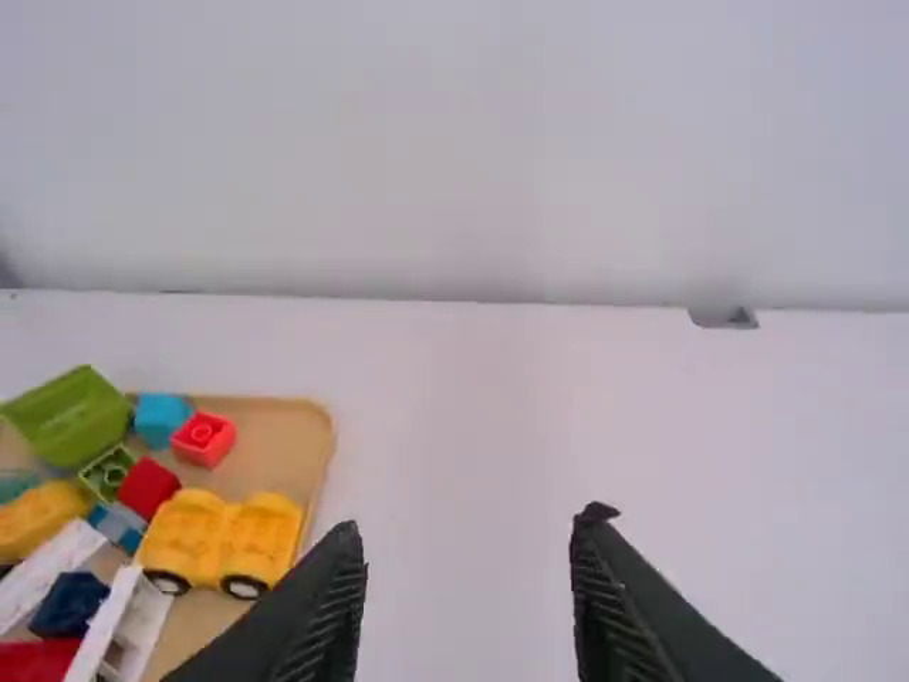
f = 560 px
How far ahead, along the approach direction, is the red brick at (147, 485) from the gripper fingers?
approximately 22.1 cm
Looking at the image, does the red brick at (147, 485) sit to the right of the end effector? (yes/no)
no
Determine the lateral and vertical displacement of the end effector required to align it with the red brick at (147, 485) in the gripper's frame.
left by 21.5 cm, down by 17.4 cm
